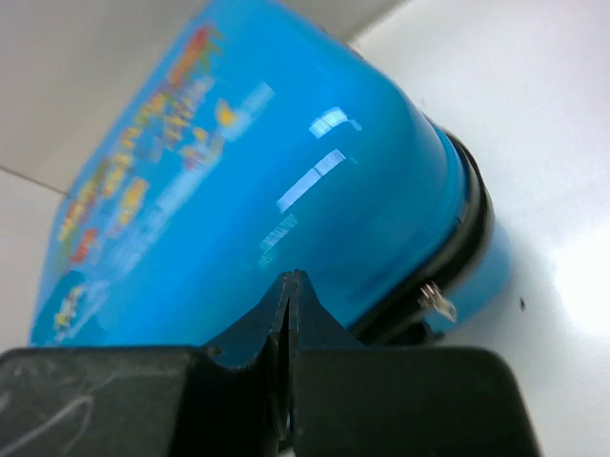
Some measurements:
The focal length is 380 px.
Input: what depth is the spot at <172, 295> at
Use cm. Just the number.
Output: 22.2
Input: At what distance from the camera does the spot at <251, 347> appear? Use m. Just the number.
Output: 0.078
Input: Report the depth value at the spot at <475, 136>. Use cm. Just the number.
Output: 37.8
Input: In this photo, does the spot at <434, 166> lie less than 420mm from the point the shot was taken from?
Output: yes
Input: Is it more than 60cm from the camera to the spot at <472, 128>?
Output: no
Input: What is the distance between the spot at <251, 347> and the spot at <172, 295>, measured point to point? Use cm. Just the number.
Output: 15.7
